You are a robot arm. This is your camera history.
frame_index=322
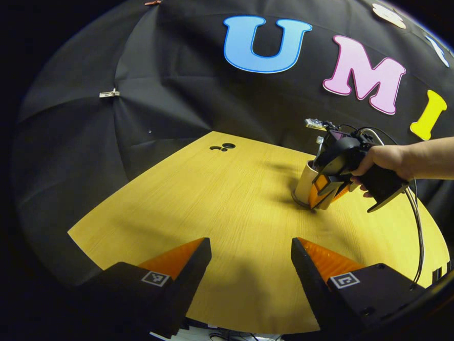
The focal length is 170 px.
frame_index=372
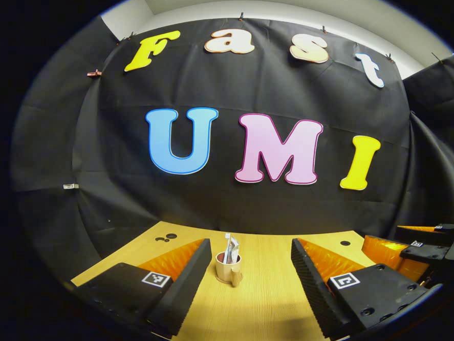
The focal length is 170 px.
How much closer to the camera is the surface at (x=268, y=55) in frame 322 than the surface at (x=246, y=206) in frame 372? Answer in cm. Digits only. 26.4
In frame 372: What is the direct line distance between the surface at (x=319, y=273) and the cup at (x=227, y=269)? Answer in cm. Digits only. 42.2
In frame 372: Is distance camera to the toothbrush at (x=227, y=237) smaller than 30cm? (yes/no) no
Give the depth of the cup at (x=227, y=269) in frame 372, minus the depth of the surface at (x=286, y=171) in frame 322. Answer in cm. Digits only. -10.0
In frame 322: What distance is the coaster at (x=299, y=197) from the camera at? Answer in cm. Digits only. 37.5
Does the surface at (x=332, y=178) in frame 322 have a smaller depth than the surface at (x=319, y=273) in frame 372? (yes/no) no
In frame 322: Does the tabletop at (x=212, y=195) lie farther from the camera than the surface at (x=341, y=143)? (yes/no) yes
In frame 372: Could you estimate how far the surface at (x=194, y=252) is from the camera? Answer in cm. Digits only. 12.2
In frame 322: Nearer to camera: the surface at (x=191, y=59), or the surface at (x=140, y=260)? surface at (x=140, y=260)
